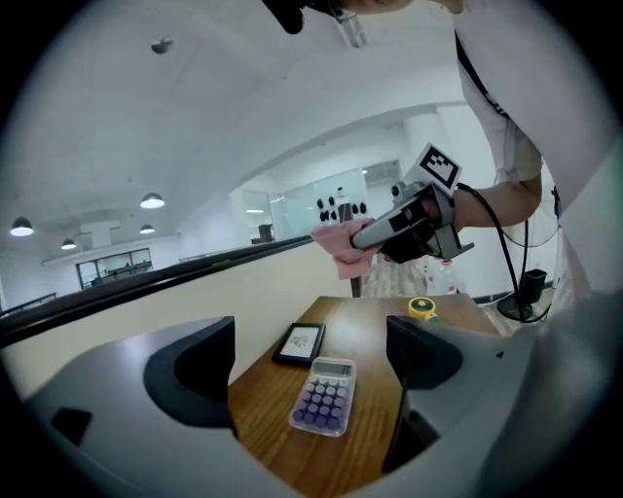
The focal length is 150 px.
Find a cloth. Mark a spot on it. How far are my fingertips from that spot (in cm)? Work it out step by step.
Where the fingertips would meet: pixel (323, 314), depth ≈ 11.0 cm
Cloth: pixel (353, 262), depth ≈ 19.6 cm
Forward = object depth − fingertip depth = 19.6 − 11.0 = 8.6 cm
Right of the fingertips ≈ 4.7 cm
Down from the fingertips ≈ -3.3 cm
Straight-line distance = √(forward² + right² + down²) = √(8.6² + 4.7² + (-3.3)²) = 10.3 cm
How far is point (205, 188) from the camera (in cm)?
266.6
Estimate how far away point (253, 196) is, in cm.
351.8
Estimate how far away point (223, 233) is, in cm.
307.7
